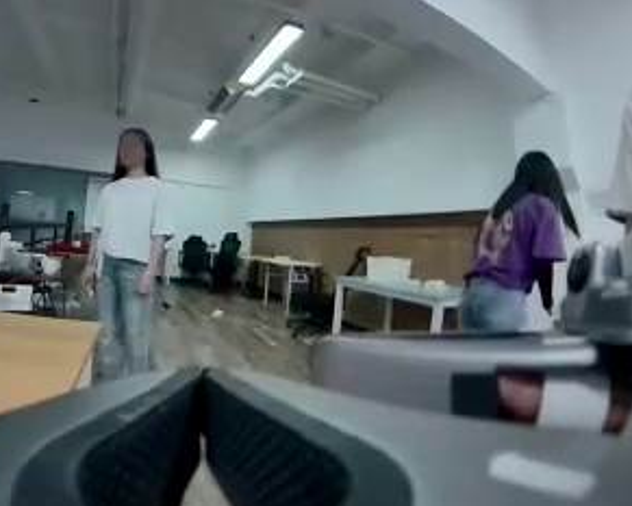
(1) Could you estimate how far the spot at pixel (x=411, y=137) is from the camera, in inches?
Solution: 139.1
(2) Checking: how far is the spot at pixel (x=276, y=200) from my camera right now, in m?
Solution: 5.528
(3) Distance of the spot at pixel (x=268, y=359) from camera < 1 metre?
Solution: no
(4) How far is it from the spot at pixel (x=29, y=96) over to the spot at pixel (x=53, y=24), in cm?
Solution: 200.6
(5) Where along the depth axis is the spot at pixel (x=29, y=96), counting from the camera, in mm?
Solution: 3465
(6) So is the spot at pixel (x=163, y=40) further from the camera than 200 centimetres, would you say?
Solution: yes
